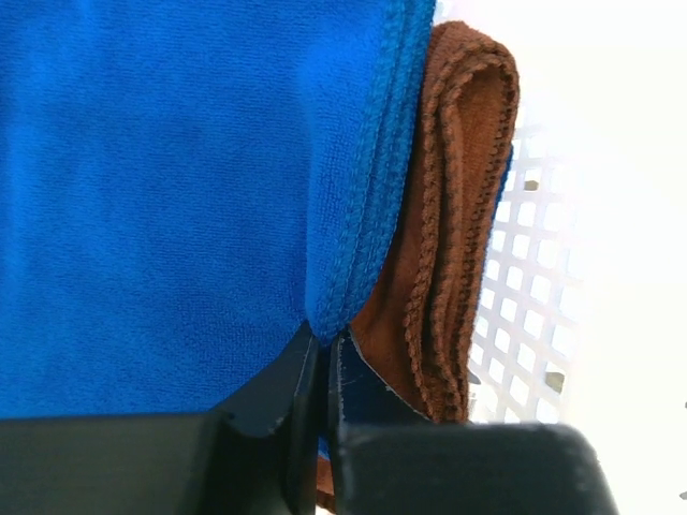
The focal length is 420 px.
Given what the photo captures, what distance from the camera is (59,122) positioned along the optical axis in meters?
0.141

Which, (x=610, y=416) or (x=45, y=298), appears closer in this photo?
(x=45, y=298)

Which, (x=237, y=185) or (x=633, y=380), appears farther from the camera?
(x=633, y=380)

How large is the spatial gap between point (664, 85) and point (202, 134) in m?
0.190

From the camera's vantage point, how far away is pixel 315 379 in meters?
0.097

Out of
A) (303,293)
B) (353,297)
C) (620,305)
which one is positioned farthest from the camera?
(620,305)

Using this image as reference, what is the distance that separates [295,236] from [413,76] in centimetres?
6.1

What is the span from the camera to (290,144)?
136mm

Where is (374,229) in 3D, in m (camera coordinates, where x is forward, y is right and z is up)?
(0.121, 0.007, 0.009)

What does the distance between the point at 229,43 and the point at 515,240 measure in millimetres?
144

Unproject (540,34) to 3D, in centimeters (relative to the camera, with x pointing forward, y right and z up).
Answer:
(17.8, 8.2, 9.7)

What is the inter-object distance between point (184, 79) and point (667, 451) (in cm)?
26.2

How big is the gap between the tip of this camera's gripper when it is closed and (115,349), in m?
0.081

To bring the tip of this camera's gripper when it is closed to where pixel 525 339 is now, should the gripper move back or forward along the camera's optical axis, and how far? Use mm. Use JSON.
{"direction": "forward", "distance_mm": 49}

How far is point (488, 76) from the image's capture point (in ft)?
0.384

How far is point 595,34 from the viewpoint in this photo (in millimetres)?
176

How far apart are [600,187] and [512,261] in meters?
0.050

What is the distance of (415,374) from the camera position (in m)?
0.128

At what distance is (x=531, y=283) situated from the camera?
0.634ft

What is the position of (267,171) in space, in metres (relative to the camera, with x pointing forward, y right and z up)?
(0.138, -0.027, 0.030)

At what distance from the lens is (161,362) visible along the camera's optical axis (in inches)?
6.09

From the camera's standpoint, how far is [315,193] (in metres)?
0.123

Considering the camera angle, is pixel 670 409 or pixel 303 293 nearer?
pixel 303 293

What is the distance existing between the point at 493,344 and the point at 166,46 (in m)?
0.181

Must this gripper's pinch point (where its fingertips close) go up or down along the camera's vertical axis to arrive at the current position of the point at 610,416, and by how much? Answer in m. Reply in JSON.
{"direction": "down", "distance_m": 0.050}

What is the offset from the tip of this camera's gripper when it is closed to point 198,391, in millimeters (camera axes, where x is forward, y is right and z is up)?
(6, -48, -24)

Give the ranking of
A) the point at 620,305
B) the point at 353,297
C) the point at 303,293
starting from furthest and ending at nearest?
the point at 620,305
the point at 303,293
the point at 353,297
